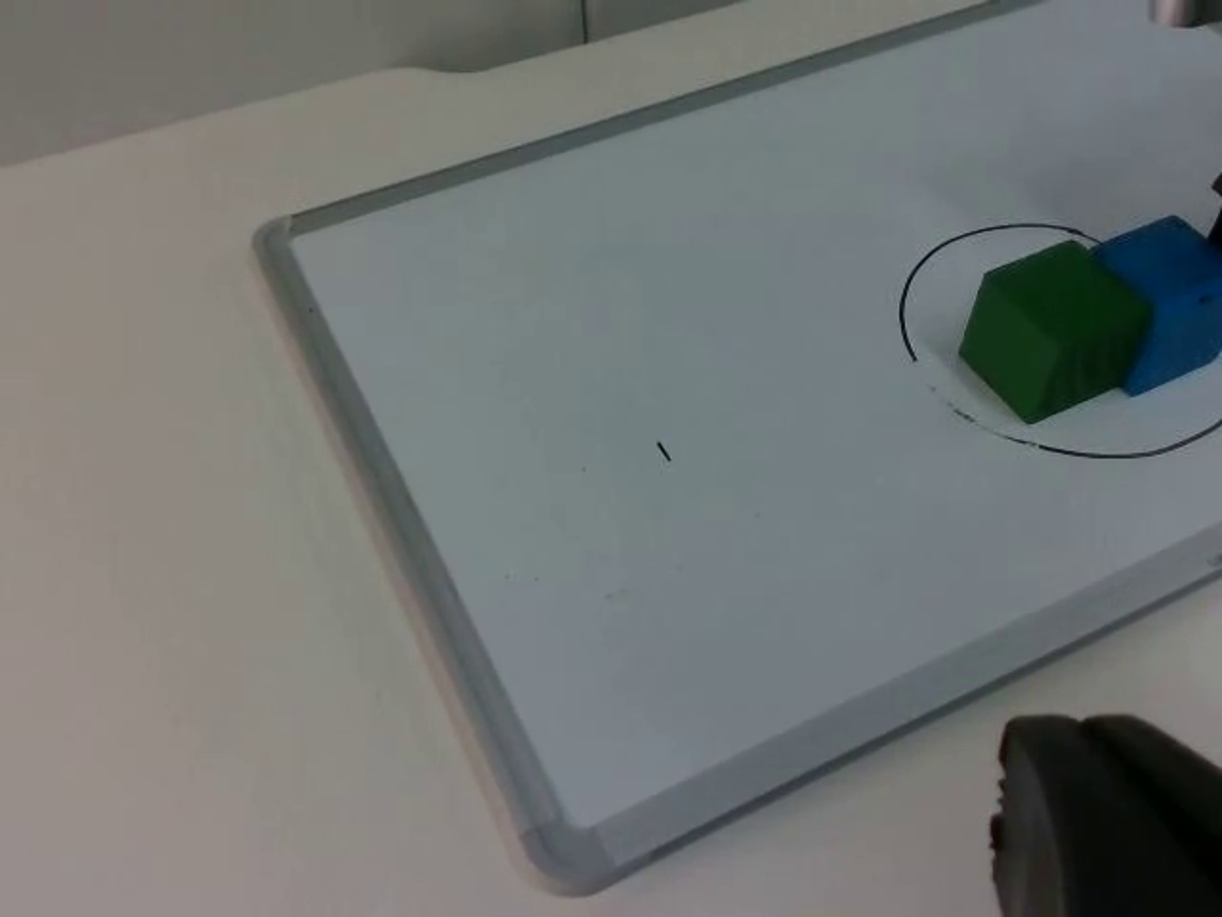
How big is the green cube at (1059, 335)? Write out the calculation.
Real size ≈ 7.6 cm
Edge pixels: (992, 269), (1113, 389)
Apparent size = √((1113 - 992)² + (389 - 269)²) = 170 px
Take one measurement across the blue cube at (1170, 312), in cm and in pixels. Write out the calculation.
Real size ≈ 6.6 cm
Edge pixels: (1152, 225), (1183, 372)
Apparent size = √((1183 - 1152)² + (372 - 225)²) = 150 px
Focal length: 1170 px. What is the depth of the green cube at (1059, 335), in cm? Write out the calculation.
Distance = focal length × real size / apparent size = 1170 × 7.6 / 170 = 52.3 cm
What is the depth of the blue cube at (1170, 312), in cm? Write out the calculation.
Distance = focal length × real size / apparent size = 1170 × 6.6 / 150 = 51.5 cm
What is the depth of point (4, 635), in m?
0.460
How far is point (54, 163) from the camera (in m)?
0.669
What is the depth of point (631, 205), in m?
0.622
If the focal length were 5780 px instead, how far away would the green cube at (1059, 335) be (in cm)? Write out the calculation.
Distance = focal length × real size / apparent size = 5780 × 7.6 / 170 = 258.4 cm
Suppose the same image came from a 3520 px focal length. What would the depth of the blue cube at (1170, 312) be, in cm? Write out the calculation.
Distance = focal length × real size / apparent size = 3520 × 6.6 / 150 = 154.9 cm
